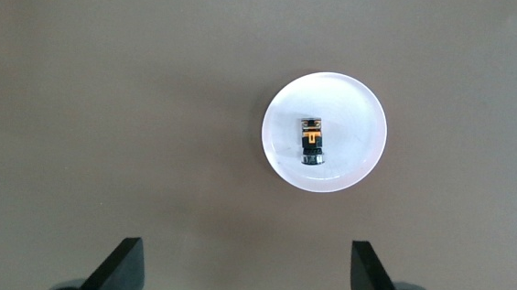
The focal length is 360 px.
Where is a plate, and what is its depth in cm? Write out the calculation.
Pixel: (350, 110)
Edges: (262, 132), (386, 132)
Span in pixels = 386 − 262 = 124 px
True span ≈ 18.5 cm
Distance from the camera = focal length × true span / span in pixels = 360 × 18.5 / 124 = 53.7 cm
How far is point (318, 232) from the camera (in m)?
0.580
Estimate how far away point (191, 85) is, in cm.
52.7
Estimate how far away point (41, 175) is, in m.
0.560
